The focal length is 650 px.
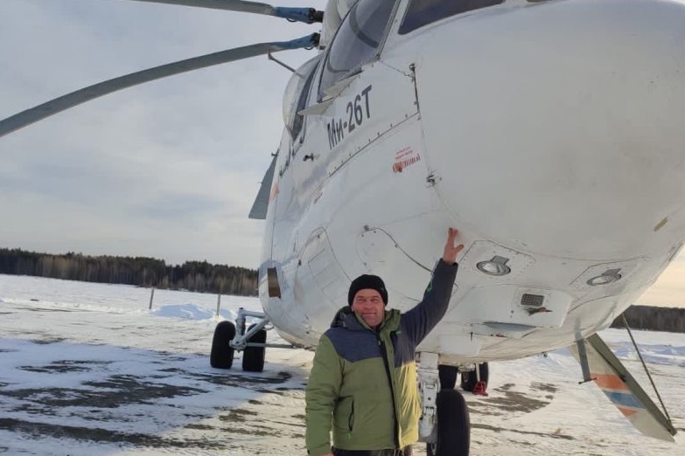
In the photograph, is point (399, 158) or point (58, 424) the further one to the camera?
point (58, 424)

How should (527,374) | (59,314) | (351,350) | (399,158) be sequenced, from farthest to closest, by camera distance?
1. (59,314)
2. (527,374)
3. (399,158)
4. (351,350)

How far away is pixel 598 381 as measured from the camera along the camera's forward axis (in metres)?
5.62

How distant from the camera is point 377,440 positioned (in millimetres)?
2708

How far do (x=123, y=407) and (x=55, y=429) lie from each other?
53.3 inches

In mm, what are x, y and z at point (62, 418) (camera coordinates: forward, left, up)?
(5832, 2533, -1725)

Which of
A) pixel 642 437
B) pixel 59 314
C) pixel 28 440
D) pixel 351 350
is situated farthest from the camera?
pixel 59 314

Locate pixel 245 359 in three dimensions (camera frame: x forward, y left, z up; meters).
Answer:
(11.38, 1.71, -2.31)

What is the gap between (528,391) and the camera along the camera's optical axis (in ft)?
38.2

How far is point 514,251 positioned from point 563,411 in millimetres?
7235

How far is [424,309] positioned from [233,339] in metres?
8.79

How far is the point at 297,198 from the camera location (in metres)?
5.35

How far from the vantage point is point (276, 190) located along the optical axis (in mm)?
7023

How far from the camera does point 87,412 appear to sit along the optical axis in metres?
6.25

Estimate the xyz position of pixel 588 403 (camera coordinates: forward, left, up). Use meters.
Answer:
(10.46, -3.89, -2.77)

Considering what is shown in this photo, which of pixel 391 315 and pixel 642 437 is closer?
pixel 391 315

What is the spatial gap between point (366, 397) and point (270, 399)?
19.5 ft

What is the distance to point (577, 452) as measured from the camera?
649 centimetres

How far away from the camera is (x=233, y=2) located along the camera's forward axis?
6629 millimetres

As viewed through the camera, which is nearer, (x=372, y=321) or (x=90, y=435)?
(x=372, y=321)

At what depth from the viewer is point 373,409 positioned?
272 centimetres

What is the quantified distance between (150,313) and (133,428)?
2038cm

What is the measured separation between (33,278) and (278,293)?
2932 inches
